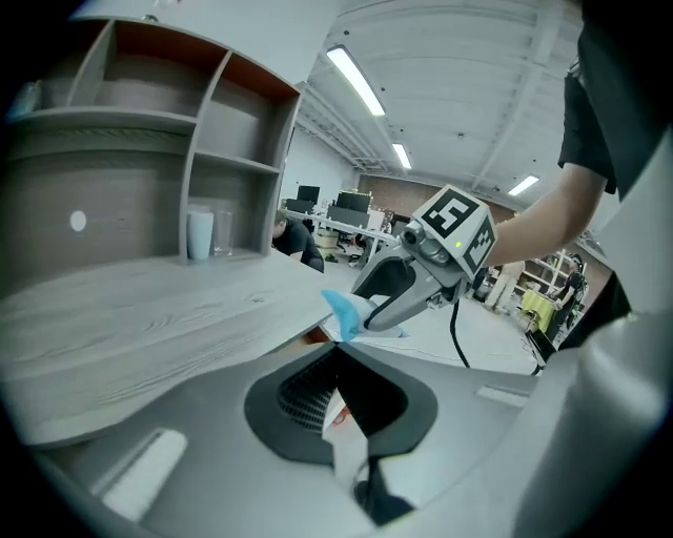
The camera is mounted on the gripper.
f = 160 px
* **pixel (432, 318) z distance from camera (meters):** 1.78
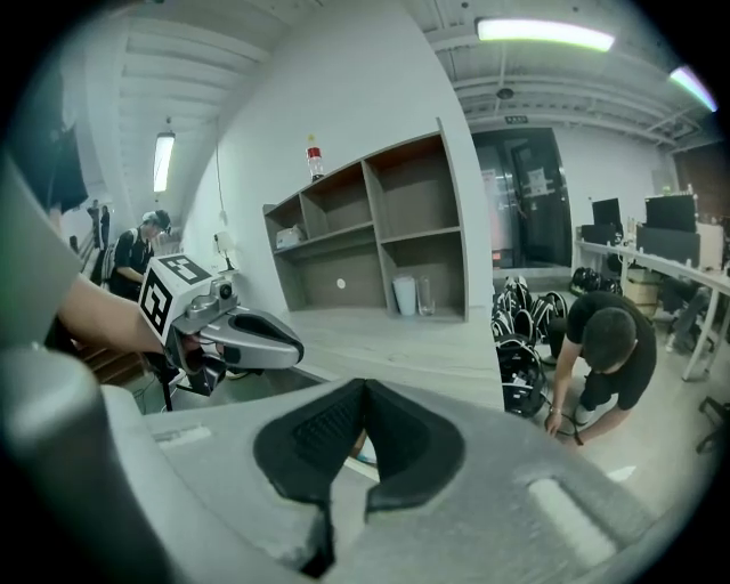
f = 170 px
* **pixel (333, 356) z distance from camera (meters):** 0.45
